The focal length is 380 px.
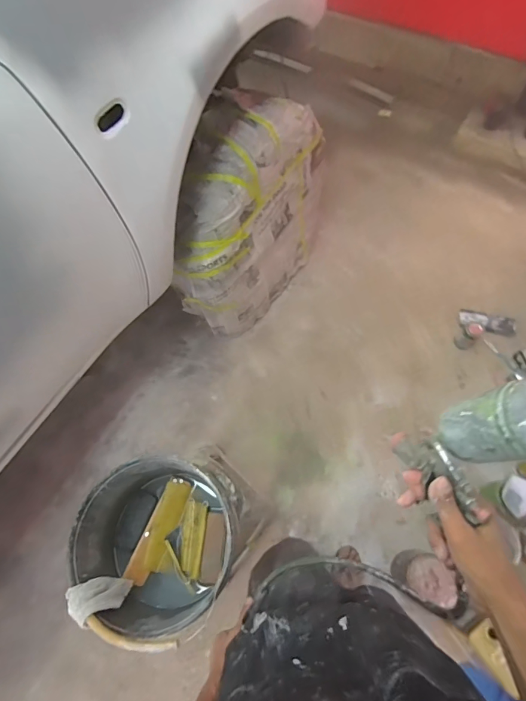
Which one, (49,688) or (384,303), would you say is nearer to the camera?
(49,688)

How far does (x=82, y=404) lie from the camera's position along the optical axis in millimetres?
1570

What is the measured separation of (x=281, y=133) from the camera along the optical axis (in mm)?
1185

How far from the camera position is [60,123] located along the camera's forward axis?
679 millimetres

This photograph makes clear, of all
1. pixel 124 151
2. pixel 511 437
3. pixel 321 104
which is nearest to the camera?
pixel 511 437

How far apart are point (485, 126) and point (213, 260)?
1.799 metres

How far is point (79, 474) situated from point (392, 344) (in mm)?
1436

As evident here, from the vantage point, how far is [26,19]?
578mm

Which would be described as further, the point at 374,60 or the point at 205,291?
the point at 374,60

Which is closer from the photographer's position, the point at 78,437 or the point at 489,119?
the point at 78,437

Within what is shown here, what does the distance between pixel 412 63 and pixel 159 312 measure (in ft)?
6.144

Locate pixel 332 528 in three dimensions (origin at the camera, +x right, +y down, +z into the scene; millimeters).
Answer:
(262, 670, 1442)

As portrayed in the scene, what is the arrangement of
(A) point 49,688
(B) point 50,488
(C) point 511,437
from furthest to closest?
(B) point 50,488 > (A) point 49,688 > (C) point 511,437

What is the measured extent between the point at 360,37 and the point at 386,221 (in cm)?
101.0

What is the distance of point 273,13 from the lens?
0.976 meters

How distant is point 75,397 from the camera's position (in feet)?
5.095

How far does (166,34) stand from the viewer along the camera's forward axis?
2.464 ft

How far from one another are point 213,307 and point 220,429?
513mm

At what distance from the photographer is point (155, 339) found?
66.03 inches

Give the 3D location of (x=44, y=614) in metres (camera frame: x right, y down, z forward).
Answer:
(-0.761, 0.921, 1.332)

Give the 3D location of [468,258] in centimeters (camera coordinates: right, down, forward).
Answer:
(101.8, -45.7, 189.3)

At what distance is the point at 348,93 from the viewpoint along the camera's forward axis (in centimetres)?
226.1

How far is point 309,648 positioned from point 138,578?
1.705 ft
